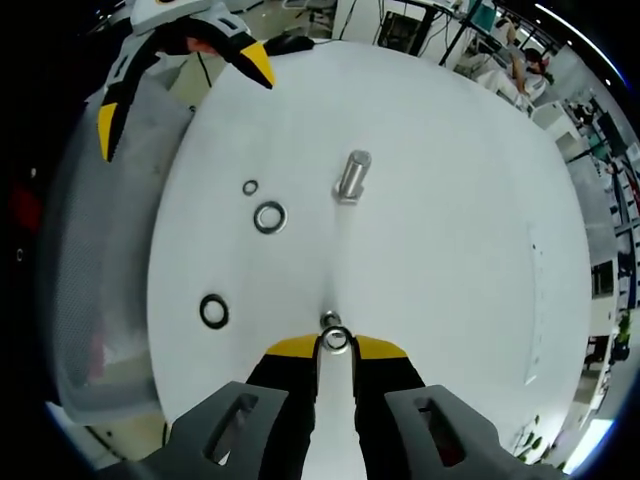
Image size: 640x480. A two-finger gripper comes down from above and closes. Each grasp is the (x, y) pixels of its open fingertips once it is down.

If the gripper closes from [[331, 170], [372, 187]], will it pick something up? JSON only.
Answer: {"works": true}

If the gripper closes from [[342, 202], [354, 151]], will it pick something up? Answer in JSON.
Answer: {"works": true}

